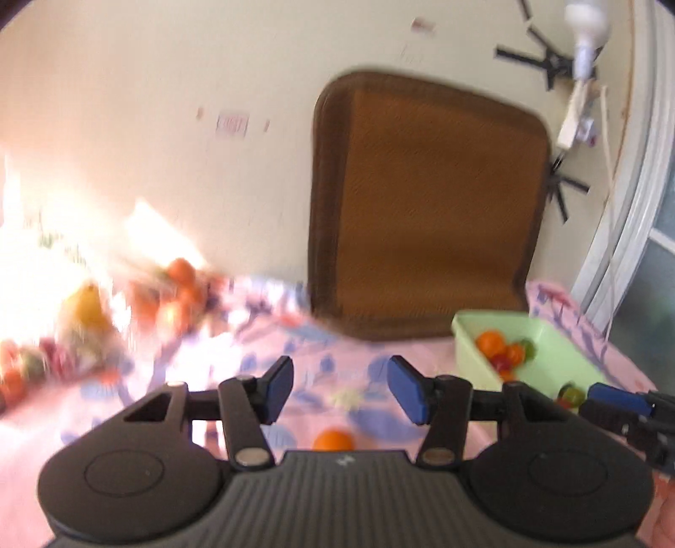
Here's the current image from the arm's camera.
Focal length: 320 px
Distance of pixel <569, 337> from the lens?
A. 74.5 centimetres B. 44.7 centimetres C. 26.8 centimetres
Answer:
B
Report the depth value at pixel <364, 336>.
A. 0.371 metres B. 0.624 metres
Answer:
A
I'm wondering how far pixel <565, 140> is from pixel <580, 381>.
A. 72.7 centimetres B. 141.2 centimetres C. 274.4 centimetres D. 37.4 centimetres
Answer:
D
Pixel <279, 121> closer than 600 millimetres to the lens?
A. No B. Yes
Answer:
B
